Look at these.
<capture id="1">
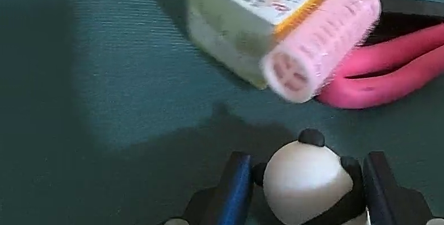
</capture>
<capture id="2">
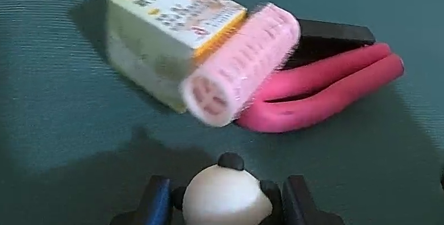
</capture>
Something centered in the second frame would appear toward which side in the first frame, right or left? right
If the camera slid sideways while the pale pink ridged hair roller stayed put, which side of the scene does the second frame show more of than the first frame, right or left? right
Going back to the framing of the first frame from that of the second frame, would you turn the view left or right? left
